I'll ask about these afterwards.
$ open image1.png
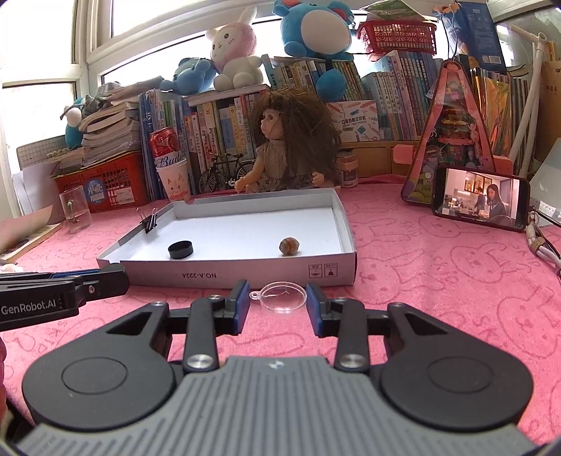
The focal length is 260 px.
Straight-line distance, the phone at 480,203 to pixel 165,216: 52 cm.
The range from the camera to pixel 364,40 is 56 cm.
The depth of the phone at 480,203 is 30 cm.
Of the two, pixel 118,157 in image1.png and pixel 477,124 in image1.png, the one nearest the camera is pixel 477,124 in image1.png.
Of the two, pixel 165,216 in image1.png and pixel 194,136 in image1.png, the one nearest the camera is pixel 165,216 in image1.png.
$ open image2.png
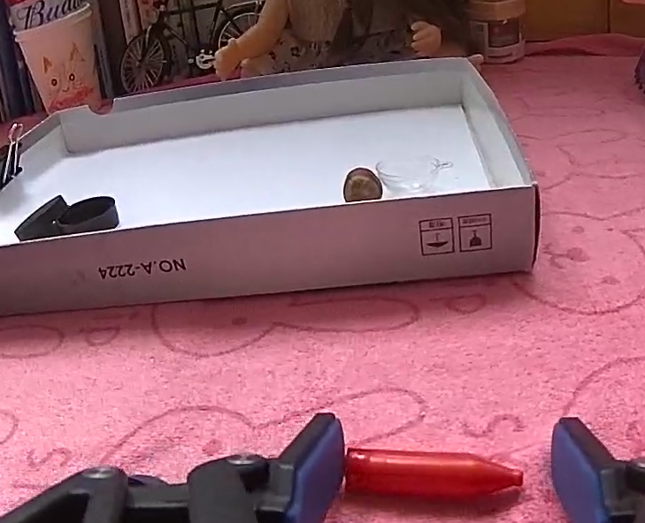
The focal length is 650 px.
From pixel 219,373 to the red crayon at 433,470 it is 9 cm.
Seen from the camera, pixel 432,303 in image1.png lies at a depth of 19 cm.
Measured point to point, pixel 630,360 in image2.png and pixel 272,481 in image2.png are 13 cm apart.
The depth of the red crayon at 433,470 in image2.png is 15 cm.
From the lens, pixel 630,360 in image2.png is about 19 cm away.
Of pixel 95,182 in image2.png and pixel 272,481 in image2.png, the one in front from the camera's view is pixel 272,481 in image2.png.
